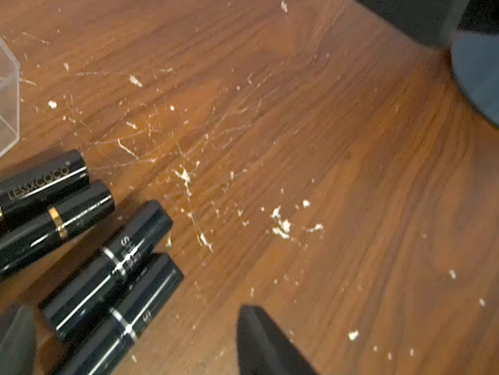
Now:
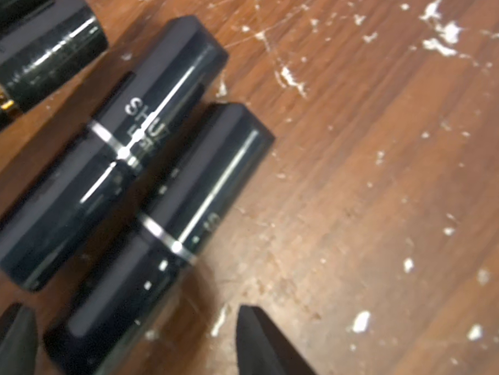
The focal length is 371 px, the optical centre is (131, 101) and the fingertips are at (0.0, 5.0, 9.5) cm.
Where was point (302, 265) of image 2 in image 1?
[209, 355]
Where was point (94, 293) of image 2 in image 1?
[80, 351]
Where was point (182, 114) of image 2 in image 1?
[148, 250]
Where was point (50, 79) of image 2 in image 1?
[86, 223]
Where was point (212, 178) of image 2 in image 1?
[151, 292]
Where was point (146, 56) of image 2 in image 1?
[132, 218]
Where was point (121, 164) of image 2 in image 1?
[116, 272]
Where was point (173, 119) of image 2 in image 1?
[144, 252]
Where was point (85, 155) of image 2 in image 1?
[98, 265]
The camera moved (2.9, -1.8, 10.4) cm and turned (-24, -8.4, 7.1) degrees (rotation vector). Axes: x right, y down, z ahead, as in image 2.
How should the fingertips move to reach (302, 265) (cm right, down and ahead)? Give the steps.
Match in image 1: (209, 355)
Lens distortion: small, but non-square pixels can throw off triangulation
Depth by eye: about 11.4 cm
Right of the camera: about 5.3 cm
Down from the camera: about 4.7 cm
From the fingertips = (right, down, depth) - fingertips = (5.3, 4.7, 11.4) - (0.0, 5.0, 9.5) = (5.3, -0.3, 1.9) cm
If I closed now, would that point be between the fingertips? no
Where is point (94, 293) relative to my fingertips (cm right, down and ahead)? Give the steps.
Match in image 1: (80, 351)
Lens distortion: small, but non-square pixels can throw off triangulation
Depth by eye: about 9.1 cm
Right of the camera: about -0.9 cm
Down from the camera: about 4.4 cm
From the fingertips = (right, down, depth) - fingertips = (-0.9, 4.4, 9.1) - (0.0, 5.0, 9.5) = (-0.9, -0.6, -0.4) cm
If I closed now, would that point be between the fingertips? yes
